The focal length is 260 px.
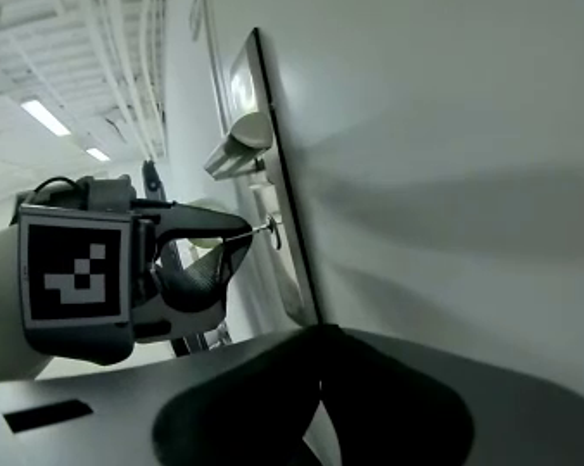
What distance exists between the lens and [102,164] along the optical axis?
14.727ft

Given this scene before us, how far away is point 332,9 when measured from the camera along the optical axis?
0.400 ft

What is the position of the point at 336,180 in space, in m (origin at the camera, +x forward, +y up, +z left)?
(0.176, 0.036, -0.030)

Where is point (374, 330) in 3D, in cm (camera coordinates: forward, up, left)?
(19.1, -7.6, -6.1)

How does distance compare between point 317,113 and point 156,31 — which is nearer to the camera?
point 317,113

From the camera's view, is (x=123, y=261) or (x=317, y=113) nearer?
(x=123, y=261)

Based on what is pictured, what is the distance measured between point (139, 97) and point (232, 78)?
2.791 m

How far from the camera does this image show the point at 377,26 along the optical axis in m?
0.102

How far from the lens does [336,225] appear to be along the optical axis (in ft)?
0.637

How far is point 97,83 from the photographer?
2067 mm

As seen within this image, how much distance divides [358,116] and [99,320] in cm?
17.5

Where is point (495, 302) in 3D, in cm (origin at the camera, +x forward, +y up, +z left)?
(9.7, -3.4, -9.0)

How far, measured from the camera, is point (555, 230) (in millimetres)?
66

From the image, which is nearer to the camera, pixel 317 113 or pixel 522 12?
pixel 522 12

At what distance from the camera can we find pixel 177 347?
64.4 cm

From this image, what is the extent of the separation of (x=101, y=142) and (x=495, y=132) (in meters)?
4.823

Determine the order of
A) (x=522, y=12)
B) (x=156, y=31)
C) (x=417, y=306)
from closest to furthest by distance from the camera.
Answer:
(x=522, y=12)
(x=417, y=306)
(x=156, y=31)

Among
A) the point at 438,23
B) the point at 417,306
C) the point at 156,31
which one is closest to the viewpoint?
the point at 438,23

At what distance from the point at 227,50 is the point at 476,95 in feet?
1.063

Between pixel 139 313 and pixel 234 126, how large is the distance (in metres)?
0.118

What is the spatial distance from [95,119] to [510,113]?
4031 mm

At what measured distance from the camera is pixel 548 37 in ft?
0.148

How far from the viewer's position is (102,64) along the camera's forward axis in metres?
1.555
